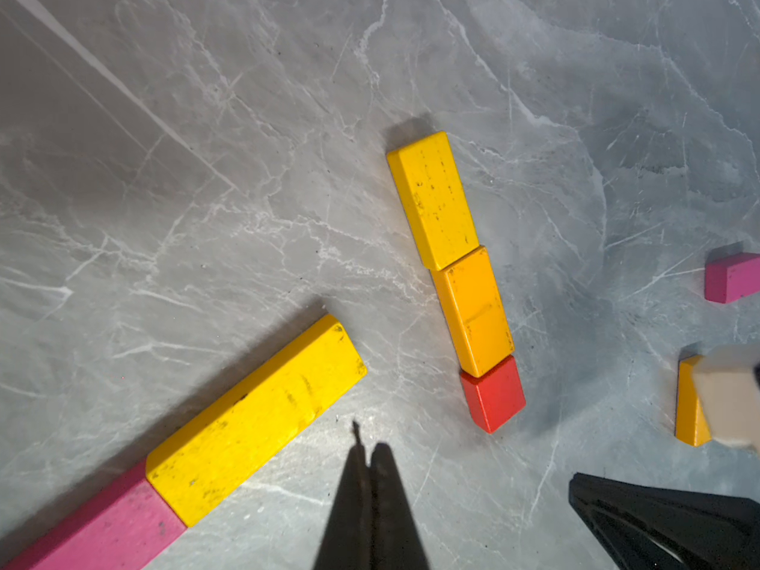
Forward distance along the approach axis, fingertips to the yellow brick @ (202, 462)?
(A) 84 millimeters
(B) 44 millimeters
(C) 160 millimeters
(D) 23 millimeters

(B)

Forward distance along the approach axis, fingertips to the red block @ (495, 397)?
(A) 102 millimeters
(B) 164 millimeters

(A)

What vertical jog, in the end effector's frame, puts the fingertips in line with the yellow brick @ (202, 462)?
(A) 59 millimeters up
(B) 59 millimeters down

(B)

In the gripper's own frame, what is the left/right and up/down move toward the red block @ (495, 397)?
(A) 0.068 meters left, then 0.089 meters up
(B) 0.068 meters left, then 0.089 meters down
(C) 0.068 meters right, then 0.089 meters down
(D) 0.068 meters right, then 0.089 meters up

(C)

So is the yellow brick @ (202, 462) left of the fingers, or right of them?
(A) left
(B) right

(A)

